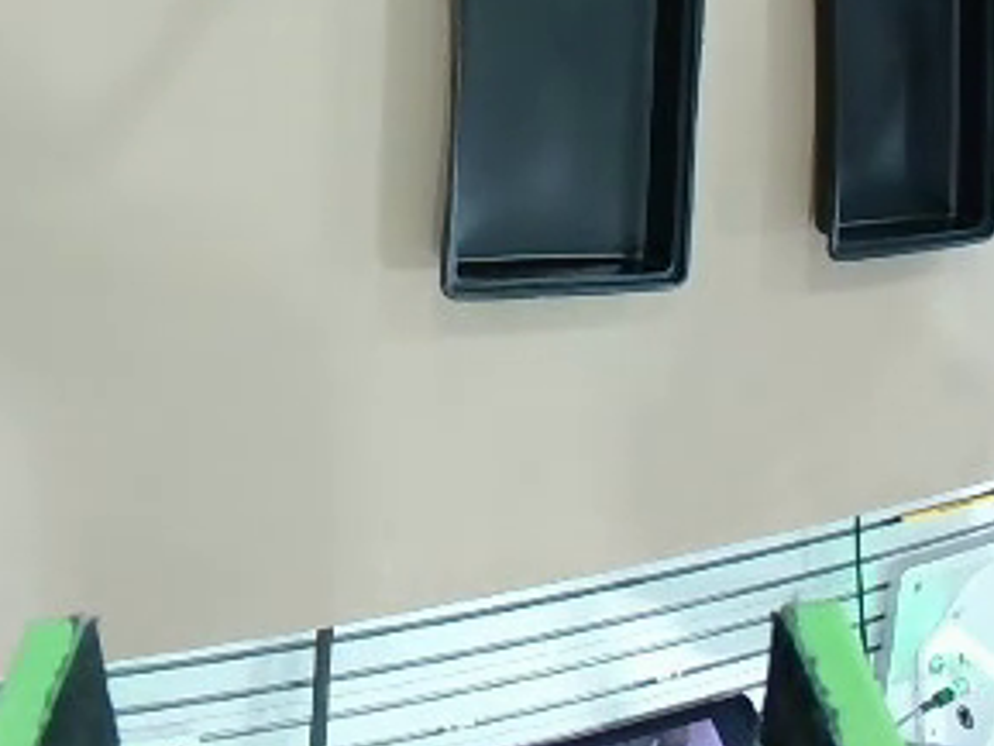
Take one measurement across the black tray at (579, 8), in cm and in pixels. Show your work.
Actual span ≈ 12.7 cm
Edges: (452, 101), (692, 111)
Apparent span = √((692 - 452)² + (111 - 101)²) = 240 px
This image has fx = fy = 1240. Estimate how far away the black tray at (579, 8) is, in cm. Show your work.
Depth = focal length · actual span / apparent span = 1240 · 12.7 / 240 = 65.6 cm
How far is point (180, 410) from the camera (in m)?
0.588
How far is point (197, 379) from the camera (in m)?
0.589
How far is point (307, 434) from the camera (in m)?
0.614
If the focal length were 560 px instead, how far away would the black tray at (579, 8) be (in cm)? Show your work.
Depth = focal length · actual span / apparent span = 560 · 12.7 / 240 = 29.6 cm
